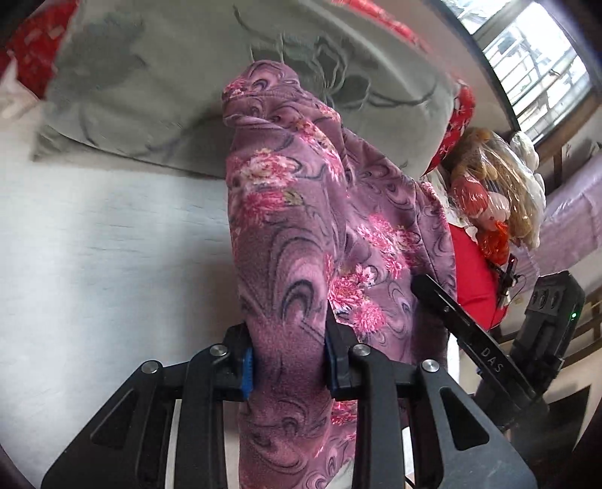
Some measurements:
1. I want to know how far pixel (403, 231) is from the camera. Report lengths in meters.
0.194
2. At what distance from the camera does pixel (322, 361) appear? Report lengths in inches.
3.3
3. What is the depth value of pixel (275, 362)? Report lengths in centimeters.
8.1
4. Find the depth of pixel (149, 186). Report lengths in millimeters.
210
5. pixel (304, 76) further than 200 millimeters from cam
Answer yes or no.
yes
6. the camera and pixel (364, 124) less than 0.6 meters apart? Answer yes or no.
yes
